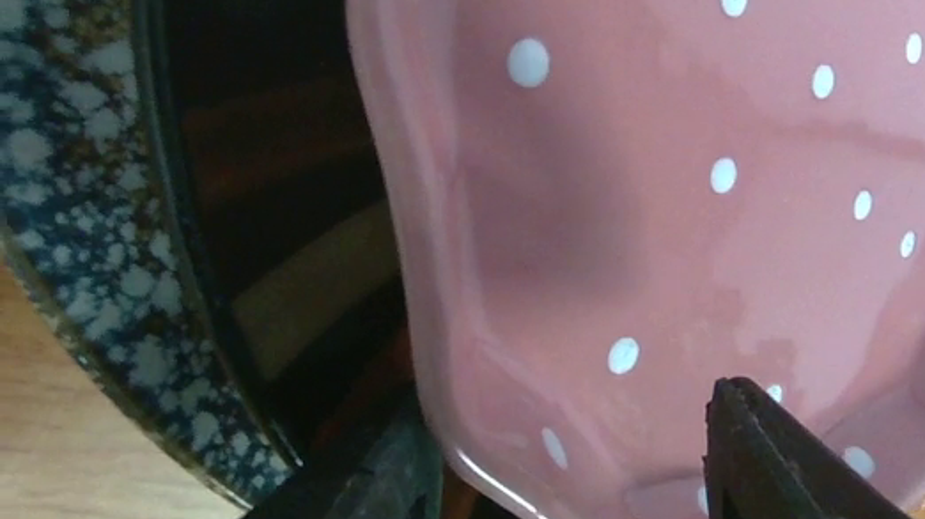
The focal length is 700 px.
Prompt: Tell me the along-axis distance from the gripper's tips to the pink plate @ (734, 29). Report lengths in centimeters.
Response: Around 4.5 centimeters to go.

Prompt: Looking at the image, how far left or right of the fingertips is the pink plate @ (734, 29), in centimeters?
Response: For the pink plate @ (734, 29): 2.7 centimeters right.

